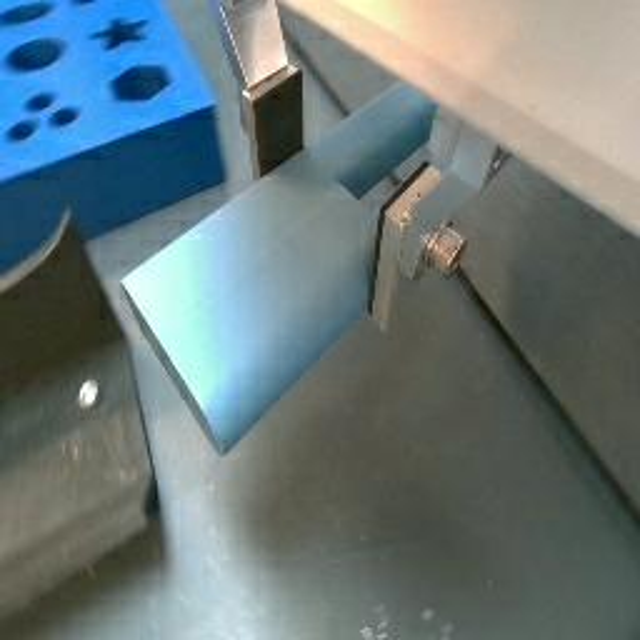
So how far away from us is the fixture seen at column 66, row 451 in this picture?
0.198 m
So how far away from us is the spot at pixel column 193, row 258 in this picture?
0.129 m
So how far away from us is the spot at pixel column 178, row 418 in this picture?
0.214 m
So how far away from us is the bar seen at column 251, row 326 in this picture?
0.117 m
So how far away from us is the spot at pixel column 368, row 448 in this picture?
0.207 m
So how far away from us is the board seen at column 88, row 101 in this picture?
0.272 m
